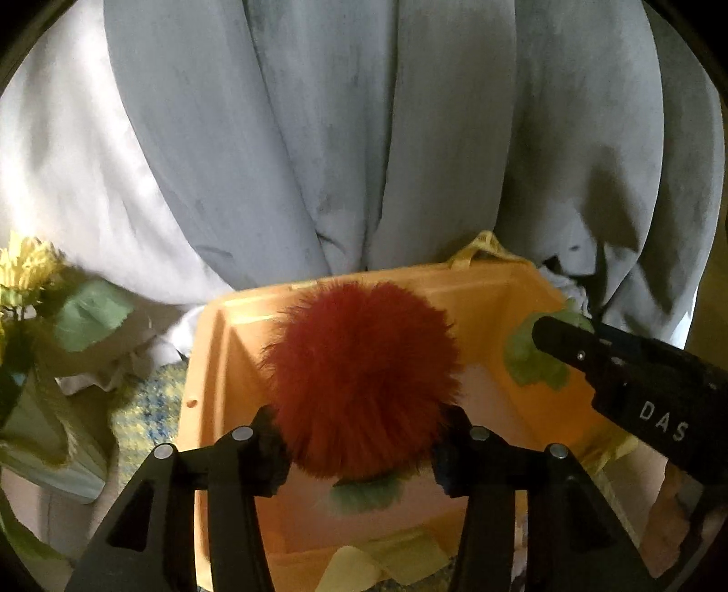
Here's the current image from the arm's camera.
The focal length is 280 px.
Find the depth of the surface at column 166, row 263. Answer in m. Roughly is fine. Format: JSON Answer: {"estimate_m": 0.24}
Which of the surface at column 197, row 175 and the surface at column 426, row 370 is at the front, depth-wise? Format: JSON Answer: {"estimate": "surface at column 426, row 370"}
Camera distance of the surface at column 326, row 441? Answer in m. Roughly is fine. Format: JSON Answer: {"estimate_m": 0.07}
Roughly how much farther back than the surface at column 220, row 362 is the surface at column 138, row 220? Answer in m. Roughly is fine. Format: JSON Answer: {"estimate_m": 0.04}
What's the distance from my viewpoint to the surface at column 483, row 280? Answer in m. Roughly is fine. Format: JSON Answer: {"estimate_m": 0.23}
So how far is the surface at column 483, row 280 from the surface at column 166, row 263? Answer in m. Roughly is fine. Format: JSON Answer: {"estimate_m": 0.31}
